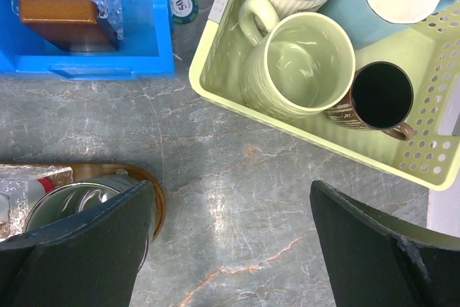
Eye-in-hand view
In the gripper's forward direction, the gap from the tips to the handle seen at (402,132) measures 12 cm.
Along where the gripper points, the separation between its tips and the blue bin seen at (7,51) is 13 cm.
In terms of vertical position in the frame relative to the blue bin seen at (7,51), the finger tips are further down.
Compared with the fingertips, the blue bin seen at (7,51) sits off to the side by 19 cm left.
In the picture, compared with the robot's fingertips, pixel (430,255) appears lower.
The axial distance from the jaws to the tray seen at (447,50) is 24 cm.
